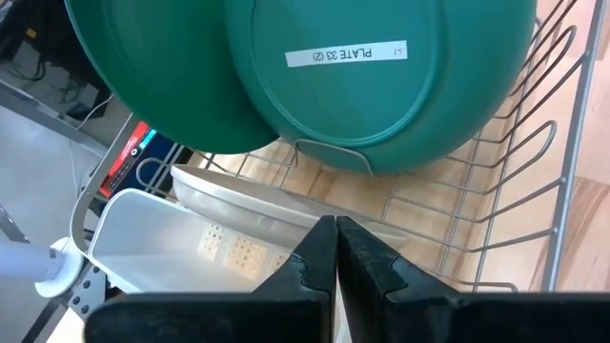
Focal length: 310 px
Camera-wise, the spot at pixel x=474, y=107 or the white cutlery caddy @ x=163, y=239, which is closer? The spot at pixel x=474, y=107.
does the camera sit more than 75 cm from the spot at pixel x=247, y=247 No.
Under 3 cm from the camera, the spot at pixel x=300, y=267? No.
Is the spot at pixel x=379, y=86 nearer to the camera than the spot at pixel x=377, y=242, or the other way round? The spot at pixel x=377, y=242.
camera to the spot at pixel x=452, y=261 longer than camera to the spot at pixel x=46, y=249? No.
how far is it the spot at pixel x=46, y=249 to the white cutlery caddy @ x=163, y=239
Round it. Roughly 168 cm.
